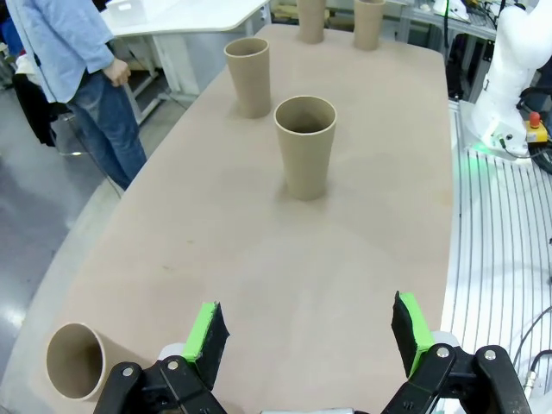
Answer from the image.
### How far apart are the spot at pixel <95, 87> and the emergency-stop button near <536, 125> in real space, point to point? Tell me briefly.
Roughly 154.3 cm in a straight line.

### is the spot at pixel <469, 342> more distant from the lens than the emergency-stop button near <536, 125>
Reply YES or NO.
NO.

### Taking 50 cm as the threshold, is the spot at pixel <95, 87> beyond it from the camera? Reply YES or NO.
YES.

